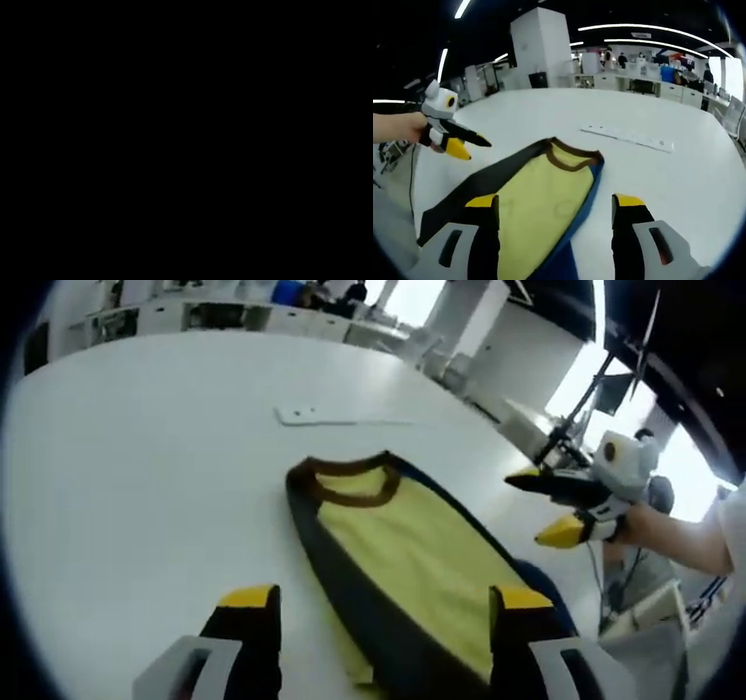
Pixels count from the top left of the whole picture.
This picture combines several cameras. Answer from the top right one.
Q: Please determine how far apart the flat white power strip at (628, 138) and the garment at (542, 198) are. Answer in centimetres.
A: around 27.7 centimetres
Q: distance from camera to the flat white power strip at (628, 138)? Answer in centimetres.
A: around 33.6 centimetres
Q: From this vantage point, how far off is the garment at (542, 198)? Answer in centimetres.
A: around 21.1 centimetres
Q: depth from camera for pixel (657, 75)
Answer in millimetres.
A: around 1498 millimetres
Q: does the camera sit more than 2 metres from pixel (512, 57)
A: yes
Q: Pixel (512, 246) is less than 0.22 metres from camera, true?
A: yes
